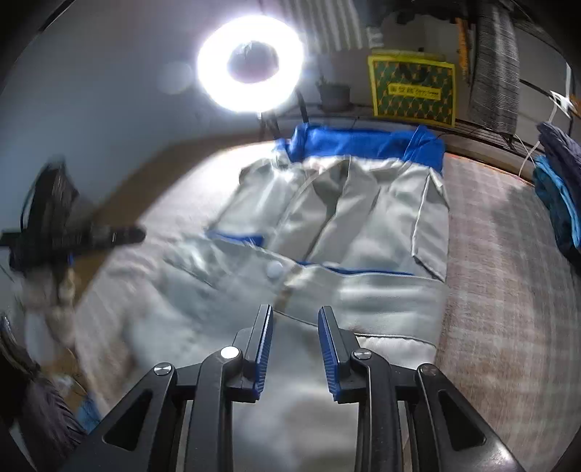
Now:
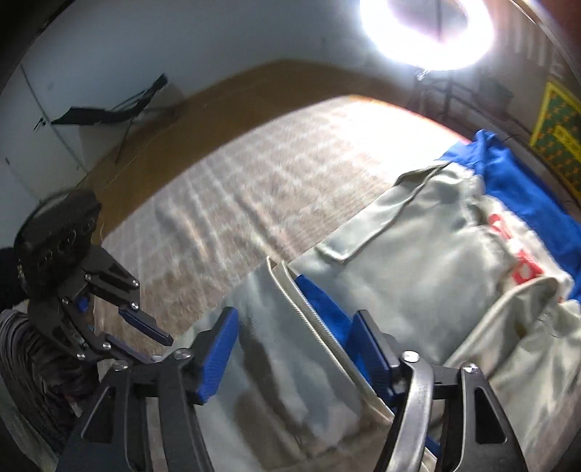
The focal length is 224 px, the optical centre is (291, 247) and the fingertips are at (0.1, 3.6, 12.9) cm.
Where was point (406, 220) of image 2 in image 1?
[243, 192]
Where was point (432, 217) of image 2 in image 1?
[256, 183]
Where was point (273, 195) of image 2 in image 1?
[179, 225]
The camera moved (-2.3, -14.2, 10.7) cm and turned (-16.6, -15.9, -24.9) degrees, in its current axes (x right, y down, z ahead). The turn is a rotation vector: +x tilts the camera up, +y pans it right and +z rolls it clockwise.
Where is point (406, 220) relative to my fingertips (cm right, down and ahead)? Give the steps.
Match in image 1: (243, 192)
Lens distortion: large, but it mostly cancels out here
With the camera's turn undone = (243, 192) rotated by (16.6, 15.9, 24.9) degrees = (349, 114)
Shift in y = 114 − 220 = -106 px
Pixels from centre = 114 − 247 = -133 px
Depth = (focal length × move down − pixels from centre × move ahead) / shift = (224 × (-14.2) − (-133) × 10.7) / (-106) = (-3180.8 − (-1423.1)) / (-106) = -1757.7 / (-106) = 16.6 cm
Right of the camera ≈ 9.5 cm
Down from the camera ≈ -2.3 cm
Offset = (right, down, depth) − fingertips = (9.5, -2.3, 16.6) − (0.1, 3.6, 12.9) = (9.4, -5.9, 3.7) cm
Would closing now pinch that exact spot? no
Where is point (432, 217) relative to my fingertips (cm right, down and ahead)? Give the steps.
Match in image 1: (256, 183)
Lens distortion: large, but it mostly cancels out here
With the camera's turn undone = (256, 183) rotated by (16.6, 15.9, 24.9) degrees = (367, 108)
Shift in y = 108 − 217 = -109 px
Pixels from centre = 108 − 247 = -139 px
Depth = (focal length × move down − pixels from centre × move ahead) / shift = (224 × (-14.2) − (-139) × 10.7) / (-109) = (-3180.8 − (-1487.3)) / (-109) = -1693.5 / (-109) = 15.5 cm
Right of the camera ≈ 11.6 cm
Down from the camera ≈ -2.5 cm
Offset = (right, down, depth) − fingertips = (11.6, -2.5, 15.5) − (0.1, 3.6, 12.9) = (11.5, -6.1, 2.6) cm
Would closing now pinch that exact spot? no
